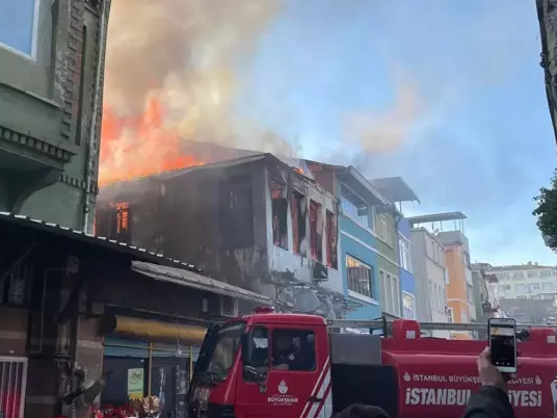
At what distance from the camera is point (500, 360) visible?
240 centimetres

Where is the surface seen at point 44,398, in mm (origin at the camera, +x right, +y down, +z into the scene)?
(-3412, 2762, 8604)

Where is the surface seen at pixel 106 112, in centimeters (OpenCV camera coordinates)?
(-561, -313, 1928)

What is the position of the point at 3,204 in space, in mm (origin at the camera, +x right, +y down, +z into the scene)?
(-4140, -70, 8927)

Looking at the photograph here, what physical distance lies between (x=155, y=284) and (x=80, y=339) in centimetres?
257

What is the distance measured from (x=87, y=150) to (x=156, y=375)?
468 centimetres

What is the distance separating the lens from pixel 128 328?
35.4 feet

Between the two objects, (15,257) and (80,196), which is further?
(80,196)

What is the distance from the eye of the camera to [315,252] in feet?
69.4

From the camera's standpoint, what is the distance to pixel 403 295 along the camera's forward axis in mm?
30719

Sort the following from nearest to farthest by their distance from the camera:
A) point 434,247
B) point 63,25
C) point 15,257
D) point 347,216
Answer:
point 15,257, point 63,25, point 347,216, point 434,247

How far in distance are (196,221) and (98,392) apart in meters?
10.3

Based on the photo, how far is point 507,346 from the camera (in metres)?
2.45

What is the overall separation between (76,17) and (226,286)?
6.54 meters

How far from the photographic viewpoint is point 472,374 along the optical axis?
849cm

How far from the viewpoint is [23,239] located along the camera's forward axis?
26.0 feet

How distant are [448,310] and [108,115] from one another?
28023mm

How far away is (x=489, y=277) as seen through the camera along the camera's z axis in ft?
205

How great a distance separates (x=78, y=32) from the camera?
1040cm

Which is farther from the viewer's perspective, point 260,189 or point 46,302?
point 260,189

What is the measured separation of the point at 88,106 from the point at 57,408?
5529mm

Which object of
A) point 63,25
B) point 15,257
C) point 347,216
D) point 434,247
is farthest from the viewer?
point 434,247

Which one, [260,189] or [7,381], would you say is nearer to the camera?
[7,381]
